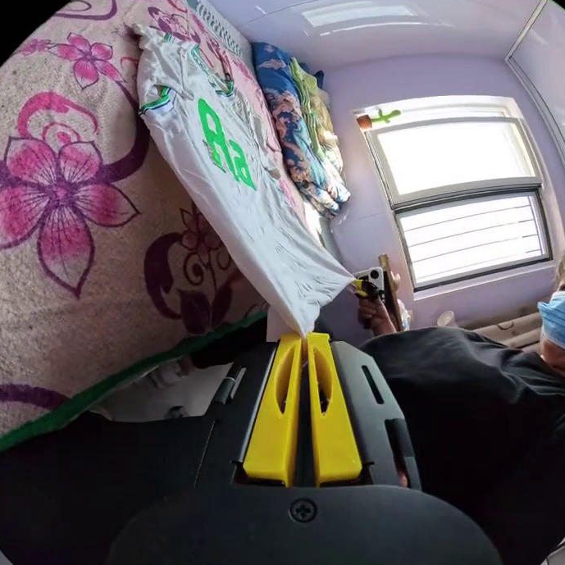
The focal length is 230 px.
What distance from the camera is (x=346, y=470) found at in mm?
49

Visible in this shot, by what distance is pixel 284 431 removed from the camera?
64 mm

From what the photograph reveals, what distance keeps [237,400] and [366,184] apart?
1.673 m

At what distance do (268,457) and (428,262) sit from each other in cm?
195.9

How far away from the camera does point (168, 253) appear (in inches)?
8.57

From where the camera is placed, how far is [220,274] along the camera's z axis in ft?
0.987

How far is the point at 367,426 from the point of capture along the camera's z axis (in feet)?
0.201

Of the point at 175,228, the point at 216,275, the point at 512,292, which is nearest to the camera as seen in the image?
the point at 175,228

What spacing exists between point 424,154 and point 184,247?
6.043ft

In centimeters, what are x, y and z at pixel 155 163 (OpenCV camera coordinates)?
(-13.7, -13.3, 21.8)

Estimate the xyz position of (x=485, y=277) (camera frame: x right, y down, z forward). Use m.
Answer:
(1.509, -0.122, 1.324)

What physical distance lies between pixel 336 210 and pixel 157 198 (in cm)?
134.8

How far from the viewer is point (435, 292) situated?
1434 mm

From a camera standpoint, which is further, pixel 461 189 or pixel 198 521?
pixel 461 189

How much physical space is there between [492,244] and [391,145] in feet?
3.669

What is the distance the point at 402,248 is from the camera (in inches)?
57.19

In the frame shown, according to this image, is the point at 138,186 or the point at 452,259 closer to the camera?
the point at 138,186

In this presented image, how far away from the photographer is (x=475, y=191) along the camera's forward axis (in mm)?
1298

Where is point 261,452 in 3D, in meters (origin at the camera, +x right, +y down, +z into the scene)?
(-0.008, 0.051, 0.057)

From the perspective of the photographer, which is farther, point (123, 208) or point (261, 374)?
point (123, 208)

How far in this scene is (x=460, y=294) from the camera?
1299mm

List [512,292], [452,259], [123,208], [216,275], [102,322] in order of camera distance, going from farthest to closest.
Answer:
[452,259], [512,292], [216,275], [123,208], [102,322]

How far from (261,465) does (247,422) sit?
0.016 meters
